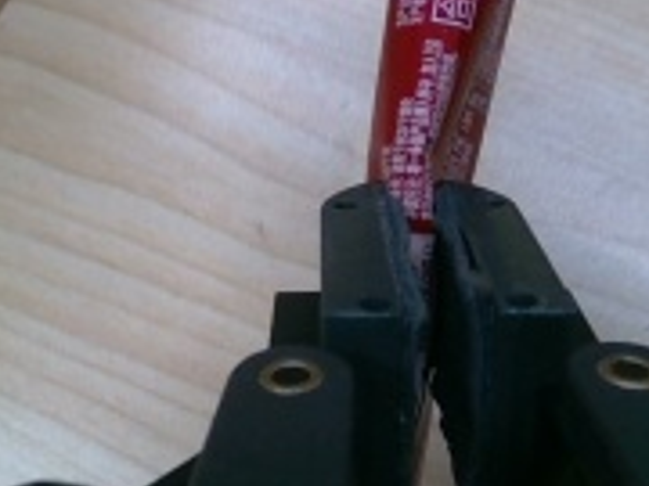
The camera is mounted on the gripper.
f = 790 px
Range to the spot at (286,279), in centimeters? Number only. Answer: 15.0
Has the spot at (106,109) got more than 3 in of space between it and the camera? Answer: yep
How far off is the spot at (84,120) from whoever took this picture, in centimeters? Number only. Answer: 16.3
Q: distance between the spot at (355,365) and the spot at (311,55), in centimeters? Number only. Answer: 10.2
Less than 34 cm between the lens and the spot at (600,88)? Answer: yep
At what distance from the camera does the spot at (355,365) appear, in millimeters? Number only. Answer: 75
